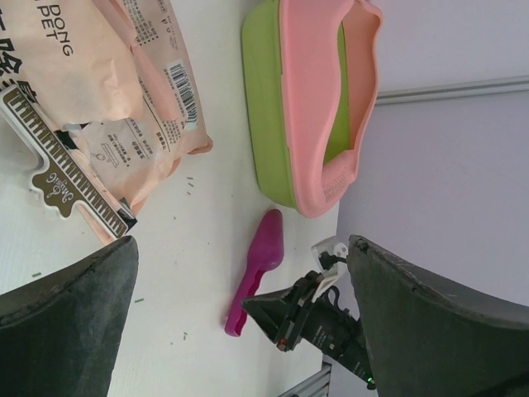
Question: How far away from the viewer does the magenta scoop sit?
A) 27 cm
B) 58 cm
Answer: B

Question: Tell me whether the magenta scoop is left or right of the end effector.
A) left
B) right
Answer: B

